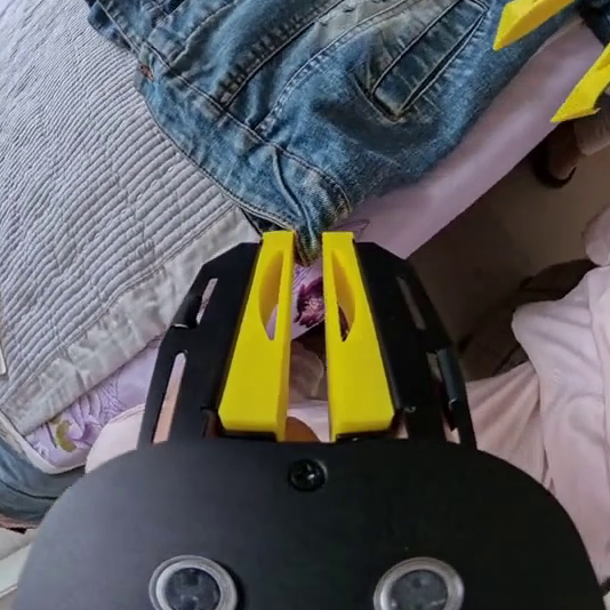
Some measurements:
point (488, 129) distance from lens: 193mm
distance camera to point (348, 425): 69mm
true distance point (160, 102) to point (500, 208): 703mm
nearest pick (point (500, 208), point (81, 47)): Point (81, 47)
straight-line distance point (246, 221) to point (81, 47): 326mm
point (160, 102) camera depth: 208mm
point (165, 85) observed depth: 202mm
